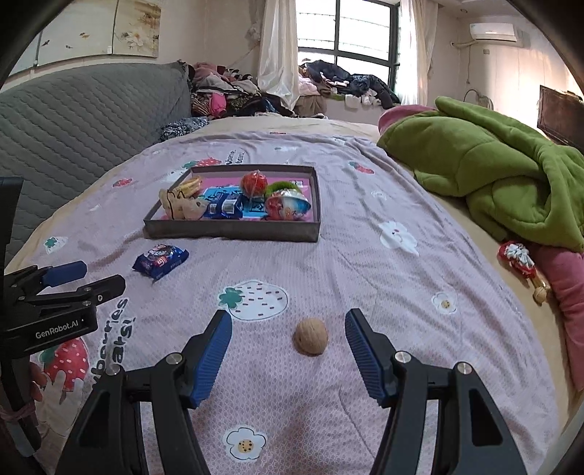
Please check if the walnut's width goes beyond 3 in.

no

Between the blue cookie packet and the walnut, which is nearer the lens?

the walnut

Next, the distance between the walnut near (310, 336) and the dark shallow tray near (234, 230). (in inches) A rough figure will do.

roughly 8 in

